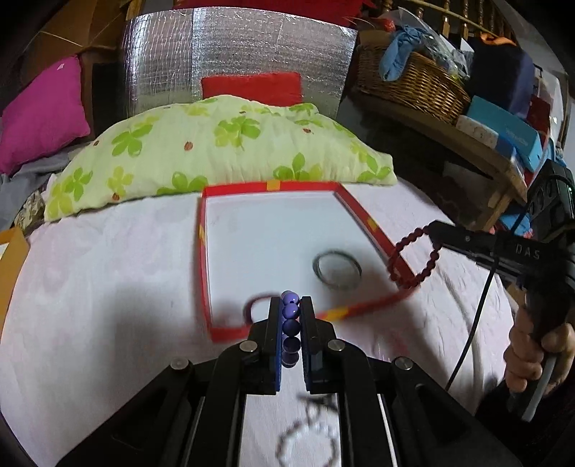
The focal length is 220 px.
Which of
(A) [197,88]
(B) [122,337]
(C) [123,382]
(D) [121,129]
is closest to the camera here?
(C) [123,382]

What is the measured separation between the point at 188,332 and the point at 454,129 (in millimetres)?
749

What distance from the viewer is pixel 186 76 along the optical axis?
63.2 cm

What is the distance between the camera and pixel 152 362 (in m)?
0.17

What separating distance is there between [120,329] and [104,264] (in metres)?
0.11

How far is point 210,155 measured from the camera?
1.205ft

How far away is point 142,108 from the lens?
65.6 centimetres

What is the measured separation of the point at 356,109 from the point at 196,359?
3.815 feet

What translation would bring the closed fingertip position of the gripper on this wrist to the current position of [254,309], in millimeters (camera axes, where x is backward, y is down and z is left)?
(-97, 33, 34)

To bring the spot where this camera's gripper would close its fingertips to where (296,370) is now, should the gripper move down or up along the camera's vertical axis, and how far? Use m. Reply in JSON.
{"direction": "down", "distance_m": 0.085}

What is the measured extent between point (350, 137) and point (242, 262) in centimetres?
50.0

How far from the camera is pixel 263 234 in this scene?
31.6 cm

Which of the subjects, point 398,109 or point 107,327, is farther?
point 398,109

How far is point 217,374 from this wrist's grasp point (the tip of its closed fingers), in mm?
75

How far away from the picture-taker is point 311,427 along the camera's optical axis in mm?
146

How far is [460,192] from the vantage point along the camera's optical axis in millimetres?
674

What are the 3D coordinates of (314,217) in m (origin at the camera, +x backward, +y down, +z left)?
(-0.365, -0.049, -0.046)

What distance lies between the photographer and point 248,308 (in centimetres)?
22.7

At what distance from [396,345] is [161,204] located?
1.398 feet

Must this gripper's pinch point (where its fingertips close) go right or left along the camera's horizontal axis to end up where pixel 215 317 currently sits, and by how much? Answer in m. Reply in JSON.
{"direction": "left", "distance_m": 0.074}

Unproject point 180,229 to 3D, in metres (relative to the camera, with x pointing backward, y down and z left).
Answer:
(-0.309, -0.026, 0.162)

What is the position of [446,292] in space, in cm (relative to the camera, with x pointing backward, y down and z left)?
(-29.3, 7.7, -26.7)

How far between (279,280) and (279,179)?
0.792 ft

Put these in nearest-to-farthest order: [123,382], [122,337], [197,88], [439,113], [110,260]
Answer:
[123,382] → [122,337] → [110,260] → [439,113] → [197,88]

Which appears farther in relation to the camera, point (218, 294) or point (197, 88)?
point (197, 88)

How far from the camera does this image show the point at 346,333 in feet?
0.73

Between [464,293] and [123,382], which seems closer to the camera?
[123,382]
